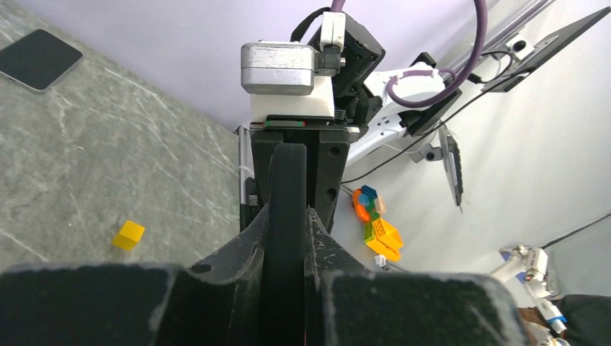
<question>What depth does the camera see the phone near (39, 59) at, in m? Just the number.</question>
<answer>0.478</answer>
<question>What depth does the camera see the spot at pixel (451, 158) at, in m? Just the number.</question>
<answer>0.733</answer>
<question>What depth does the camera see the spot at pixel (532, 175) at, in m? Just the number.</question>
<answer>1.492</answer>
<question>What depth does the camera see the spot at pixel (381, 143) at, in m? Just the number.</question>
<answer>0.558</answer>
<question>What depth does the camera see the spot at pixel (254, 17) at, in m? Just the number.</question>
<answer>0.634</answer>
